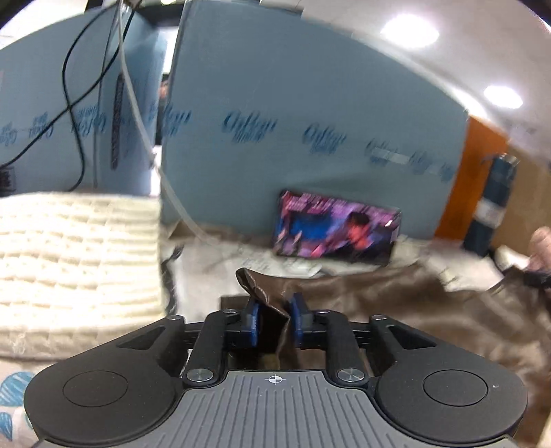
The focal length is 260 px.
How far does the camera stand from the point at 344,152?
0.27 meters

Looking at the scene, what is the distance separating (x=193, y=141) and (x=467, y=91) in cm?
492.0

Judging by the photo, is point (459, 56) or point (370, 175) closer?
point (370, 175)

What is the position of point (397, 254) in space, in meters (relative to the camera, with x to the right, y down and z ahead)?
(0.167, 0.026, 0.333)

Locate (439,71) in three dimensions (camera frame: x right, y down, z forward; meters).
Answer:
(2.621, -2.676, 2.912)

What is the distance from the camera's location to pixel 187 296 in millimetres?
186

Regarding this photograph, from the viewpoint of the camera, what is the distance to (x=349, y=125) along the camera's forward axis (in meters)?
0.26

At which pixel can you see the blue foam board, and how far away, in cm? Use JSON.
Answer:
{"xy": [310, 138], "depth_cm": 25.3}

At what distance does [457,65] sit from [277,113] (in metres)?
4.29

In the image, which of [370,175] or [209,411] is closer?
[209,411]

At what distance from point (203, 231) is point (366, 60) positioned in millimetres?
266

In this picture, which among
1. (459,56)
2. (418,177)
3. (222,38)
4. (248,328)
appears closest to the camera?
(248,328)

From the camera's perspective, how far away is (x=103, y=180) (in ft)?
0.75

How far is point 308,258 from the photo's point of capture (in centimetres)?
27.9

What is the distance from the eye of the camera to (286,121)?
0.24 m

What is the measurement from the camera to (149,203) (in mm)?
202

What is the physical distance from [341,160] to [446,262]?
25.2cm

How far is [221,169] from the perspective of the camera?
23.9 centimetres
